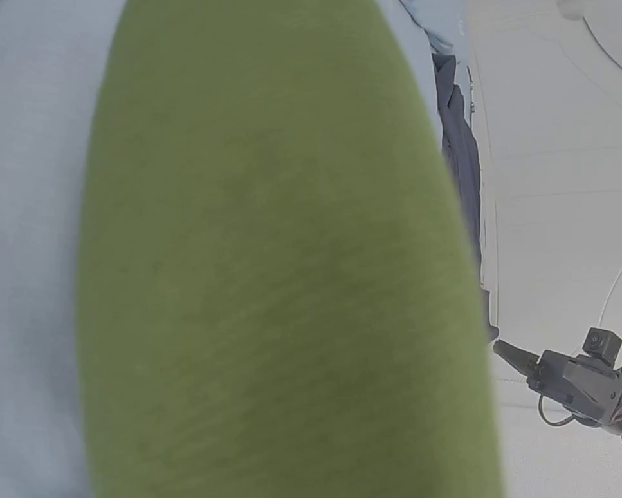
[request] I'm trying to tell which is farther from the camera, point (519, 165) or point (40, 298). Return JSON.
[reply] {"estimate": "point (519, 165)"}
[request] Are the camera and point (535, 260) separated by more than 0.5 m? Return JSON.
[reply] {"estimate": true}
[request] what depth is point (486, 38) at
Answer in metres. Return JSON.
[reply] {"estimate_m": 1.050}
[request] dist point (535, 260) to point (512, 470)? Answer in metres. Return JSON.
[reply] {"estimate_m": 0.631}
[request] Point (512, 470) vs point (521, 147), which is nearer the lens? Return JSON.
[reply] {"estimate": "point (512, 470)"}
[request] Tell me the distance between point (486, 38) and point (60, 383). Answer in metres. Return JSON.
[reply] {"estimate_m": 1.444}
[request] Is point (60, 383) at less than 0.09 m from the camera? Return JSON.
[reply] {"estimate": false}
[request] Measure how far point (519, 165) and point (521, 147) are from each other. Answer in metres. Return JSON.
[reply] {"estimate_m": 0.060}
